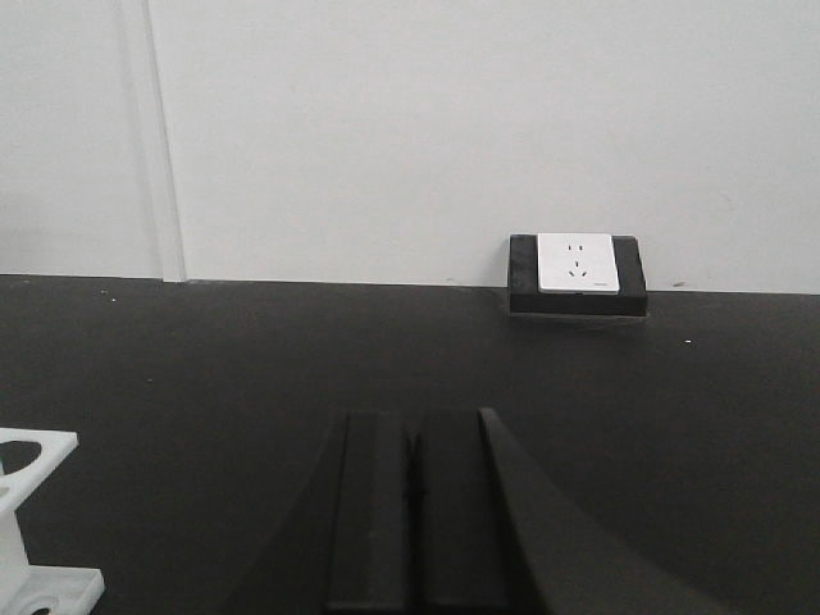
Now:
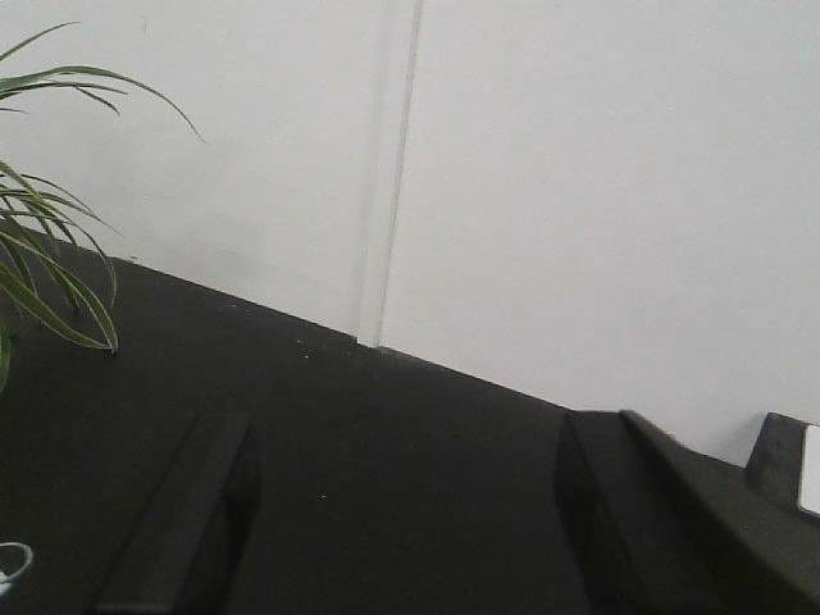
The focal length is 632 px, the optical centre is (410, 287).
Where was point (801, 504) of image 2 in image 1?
[541, 287]
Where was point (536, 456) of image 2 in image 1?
[340, 317]
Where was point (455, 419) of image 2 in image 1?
[266, 310]
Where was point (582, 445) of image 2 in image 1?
on the gripper
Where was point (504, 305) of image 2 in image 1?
[288, 208]
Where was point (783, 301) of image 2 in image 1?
[496, 142]
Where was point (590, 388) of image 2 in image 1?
[378, 260]
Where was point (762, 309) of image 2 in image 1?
[484, 153]
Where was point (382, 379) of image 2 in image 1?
[193, 301]
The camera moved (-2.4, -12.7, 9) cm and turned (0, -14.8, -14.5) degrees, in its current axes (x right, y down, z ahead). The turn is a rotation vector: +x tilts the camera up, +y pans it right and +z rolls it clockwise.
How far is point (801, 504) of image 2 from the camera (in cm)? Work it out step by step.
In image 1: (541, 287)
Lens distortion: small
Corrected for the turn = (541, 287) rotated by (0, 14.8, 14.5) degrees = (719, 345)
Disparity in y = 345 - 504 = -159 px
Pixels from centre = 345 - 287 = 58 px
Depth = (focal length × move down - pixels from centre × move ahead) / disparity = (632 × (-12.7) - 58 × 9) / (-159) = (-8026.4 - 522) / (-159) = -8548.4 / (-159) = 53.8 cm
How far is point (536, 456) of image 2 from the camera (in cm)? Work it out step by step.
In image 1: (340, 317)
Lens distortion: small
Corrected for the turn = (340, 317) rotated by (0, 14.8, 14.5) degrees = (497, 319)
Disparity in y = 319 - 456 = -137 px
Pixels from centre = 319 - 287 = 32 px
Depth = (focal length × move down - pixels from centre × move ahead) / disparity = (632 × (-12.7) - 32 × 9) / (-137) = (-8026.4 - 288) / (-137) = -8314.4 / (-137) = 60.7 cm
